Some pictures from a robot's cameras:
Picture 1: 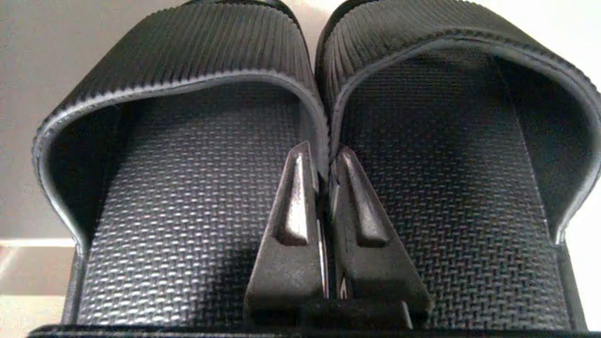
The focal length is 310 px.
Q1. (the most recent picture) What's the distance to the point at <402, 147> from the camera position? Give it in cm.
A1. Along the camera's viewing axis, the point at <402, 147> is 14.5 cm out.

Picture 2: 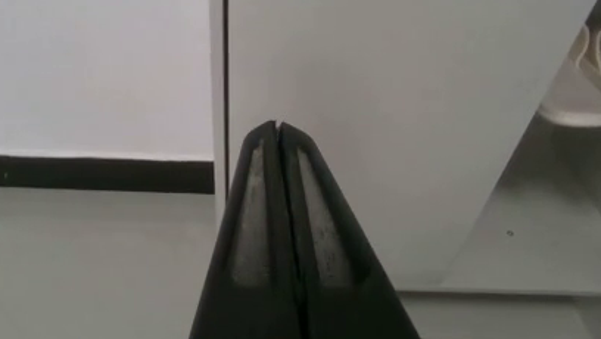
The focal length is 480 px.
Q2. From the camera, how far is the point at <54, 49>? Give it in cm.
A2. From the lens, the point at <54, 49> is about 67.6 cm away.

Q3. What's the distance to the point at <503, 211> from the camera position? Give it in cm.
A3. From where the picture was taken, the point at <503, 211> is about 73.5 cm away.

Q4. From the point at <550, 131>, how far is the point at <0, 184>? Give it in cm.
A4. The point at <550, 131> and the point at <0, 184> are 98.8 cm apart.

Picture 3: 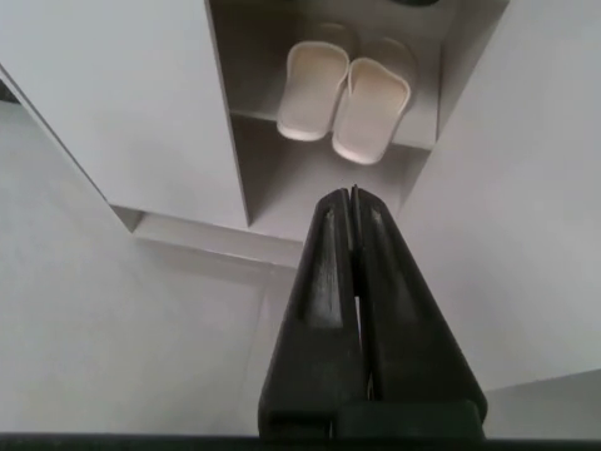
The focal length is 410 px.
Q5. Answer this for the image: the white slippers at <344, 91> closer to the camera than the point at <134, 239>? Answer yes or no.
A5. yes

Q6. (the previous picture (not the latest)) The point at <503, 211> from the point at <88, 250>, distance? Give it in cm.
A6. As the crow flies, the point at <503, 211> to the point at <88, 250> is 65.6 cm.

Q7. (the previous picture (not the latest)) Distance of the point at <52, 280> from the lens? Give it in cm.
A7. In camera coordinates, the point at <52, 280> has a depth of 73.4 cm.

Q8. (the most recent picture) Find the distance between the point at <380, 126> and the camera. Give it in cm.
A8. The point at <380, 126> is at a depth of 55.5 cm.

